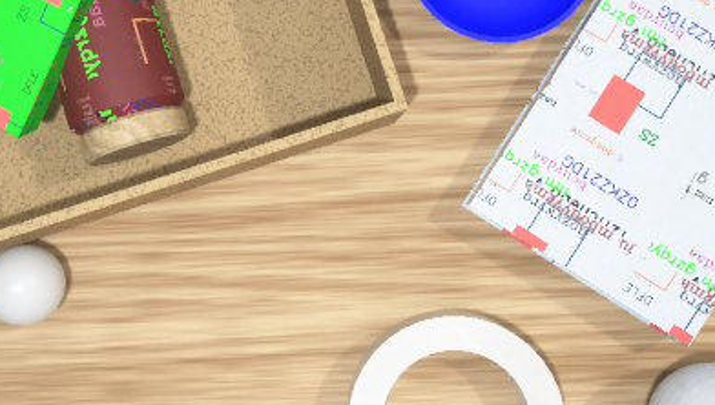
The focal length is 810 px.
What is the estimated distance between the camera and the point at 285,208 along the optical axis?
450 millimetres

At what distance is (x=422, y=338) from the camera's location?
16.90 inches

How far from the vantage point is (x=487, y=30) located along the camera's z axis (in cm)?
44.0

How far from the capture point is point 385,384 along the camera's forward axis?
1.407ft

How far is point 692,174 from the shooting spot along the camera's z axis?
0.43 metres

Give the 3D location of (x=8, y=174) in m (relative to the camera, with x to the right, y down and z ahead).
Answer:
(-0.197, -0.016, 0.441)

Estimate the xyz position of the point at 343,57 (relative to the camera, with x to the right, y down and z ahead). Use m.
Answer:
(-0.008, -0.081, 0.448)

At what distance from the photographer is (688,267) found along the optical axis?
1.421 feet

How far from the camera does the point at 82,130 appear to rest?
1.298 feet

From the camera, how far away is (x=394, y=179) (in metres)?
0.45

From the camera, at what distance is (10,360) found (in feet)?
1.46
